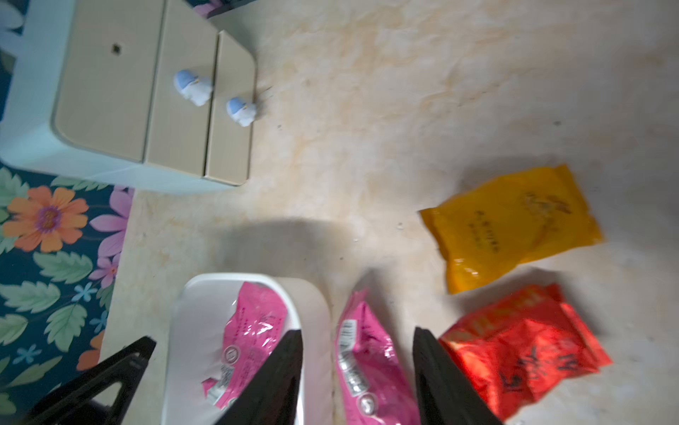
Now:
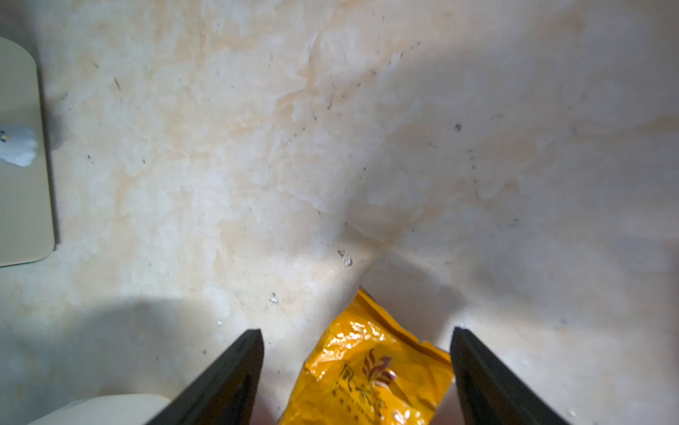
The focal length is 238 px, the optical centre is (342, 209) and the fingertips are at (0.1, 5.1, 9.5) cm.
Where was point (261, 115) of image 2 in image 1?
[408, 107]
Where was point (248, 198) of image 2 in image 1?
[391, 159]
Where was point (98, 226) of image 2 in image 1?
[278, 170]
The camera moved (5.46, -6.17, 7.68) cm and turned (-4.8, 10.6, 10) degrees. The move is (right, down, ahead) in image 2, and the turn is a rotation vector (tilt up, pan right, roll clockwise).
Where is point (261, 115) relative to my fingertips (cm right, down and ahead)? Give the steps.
Same point in image 1: (408, 107)
Lens distortion: small
With the camera's turn undone = (408, 107) rotated by (4.8, -10.6, -10) degrees = (344, 79)
Disparity in x = 344 - 261 = 83 px
Pixels from centre = 344 - 342 = 2 px
Depth = (focal length * move right - pixels from centre * move ahead) / disparity = (238 * 5.46 - 2 * 7.68) / 83 = (1299.48 - 15.36) / 83 = 1284.12 / 83 = 15.5 cm
Right of the camera ≈ -5.3 cm
Down from the camera ≈ -5.7 cm
From the fingertips = (right, down, depth) - fingertips = (-5.3, -5.7, 15.5) - (0.1, 5.1, 9.5) = (-5.4, -10.8, 6.0) cm
Would the fingertips close on that exact spot? no
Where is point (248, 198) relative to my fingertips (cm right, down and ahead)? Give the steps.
Same point in image 1: (391, 159)
Lens distortion: small
With the camera's turn undone = (391, 159) rotated by (4.8, -10.6, -10) degrees = (336, 135)
Disparity in x = 336 - 248 = 88 px
Pixels from centre = 336 - 342 = -6 px
Depth = (focal length * move right - pixels from centre * move ahead) / disparity = (238 * 5.46 - (-6) * 7.68) / 88 = (1299.48 - (-46.08)) / 88 = 1345.56 / 88 = 15.3 cm
Right of the camera = (x - centre x) * depth / focal length = (248 - 342) * 15.3 / 238 = -6.0 cm
Down from the camera = (y - centre y) * depth / focal length = (198 - 209) * 15.3 / 238 = -0.7 cm
From the fingertips = (right, down, depth) - fingertips = (-6.0, -0.7, 15.3) - (0.1, 5.1, 9.5) = (-6.1, -5.8, 5.8) cm
Would the fingertips close on that exact spot? no
